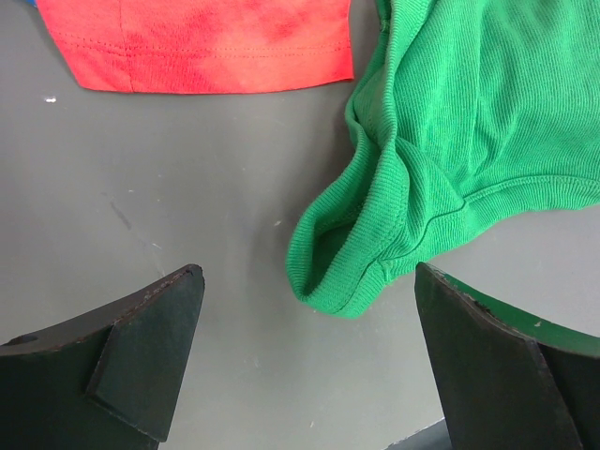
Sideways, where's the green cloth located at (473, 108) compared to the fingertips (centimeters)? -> Maybe 8.9 centimeters right.
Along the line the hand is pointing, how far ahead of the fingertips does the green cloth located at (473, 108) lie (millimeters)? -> 94 millimeters forward.
